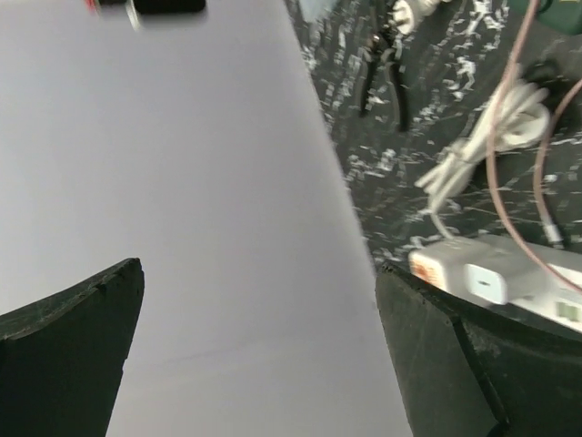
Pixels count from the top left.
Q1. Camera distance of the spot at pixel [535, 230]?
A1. About 36.6 centimeters

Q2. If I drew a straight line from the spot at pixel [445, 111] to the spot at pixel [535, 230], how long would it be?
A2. About 16.0 centimeters

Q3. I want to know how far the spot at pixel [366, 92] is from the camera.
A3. About 59.8 centimeters

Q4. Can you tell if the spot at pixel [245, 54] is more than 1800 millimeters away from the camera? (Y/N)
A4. N

